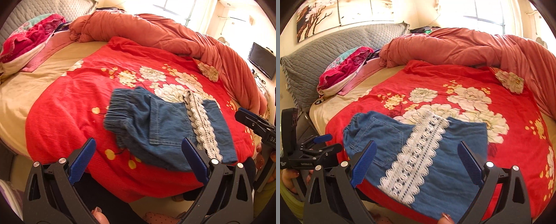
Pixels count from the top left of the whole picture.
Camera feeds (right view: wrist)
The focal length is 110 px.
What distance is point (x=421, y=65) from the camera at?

60.6 cm

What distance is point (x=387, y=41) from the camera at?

125.0 cm

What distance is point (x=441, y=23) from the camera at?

191.7 cm

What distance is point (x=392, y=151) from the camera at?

21.3 cm

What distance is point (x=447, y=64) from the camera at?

53.5 cm

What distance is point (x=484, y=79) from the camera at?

43.6 cm

